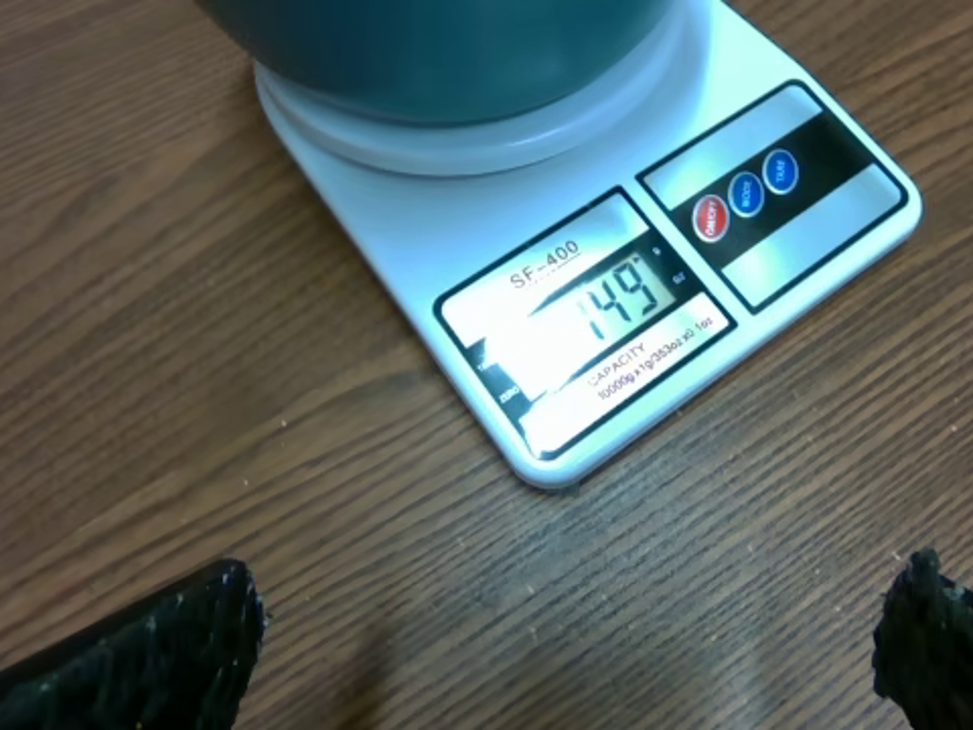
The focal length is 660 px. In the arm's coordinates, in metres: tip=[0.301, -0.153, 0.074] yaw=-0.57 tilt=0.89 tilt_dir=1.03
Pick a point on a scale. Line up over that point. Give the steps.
Scale: at (601, 305)
Going straight down, the gripper lands at: (587, 630)
Error right in the image ≈ 0.003 m
Error up in the image ≈ 0.084 m
Image right, in the arm's axes = (cos(yaw), sin(yaw)) = (cos(-0.57), sin(-0.57)) = (0.842, -0.540)
Image up, in the arm's axes = (-sin(yaw), cos(yaw)) = (0.540, 0.842)
Move = error right * image right + error up * image up = 0.003 * (0.842, -0.540) + 0.084 * (0.540, 0.842) = (0.048, 0.069) m
Target = tip + move = (0.301, -0.153) + (0.048, 0.069) = (0.349, -0.084) m
Length of the move = sqrt(0.048^2 + 0.069^2) = 0.084 m
Lined up before the move (within 0.02 m)? 0.084 >= 0.02, so no
